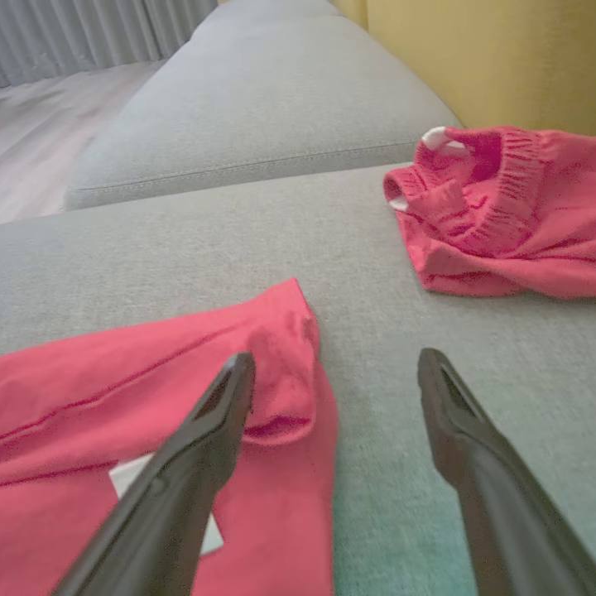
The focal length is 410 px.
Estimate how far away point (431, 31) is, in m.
0.66
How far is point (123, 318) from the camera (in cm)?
21.8
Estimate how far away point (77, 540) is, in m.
0.12
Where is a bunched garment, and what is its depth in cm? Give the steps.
Location: (544, 215)
Edge pixels: (547, 294), (551, 130)
Span in the image = √((551 − 547)² + (294 − 130)²) = 164 px
Real span ≈ 8.0 cm
Depth = focal length × real span / span in the image = 410 × 8.0 / 164 = 20.0 cm
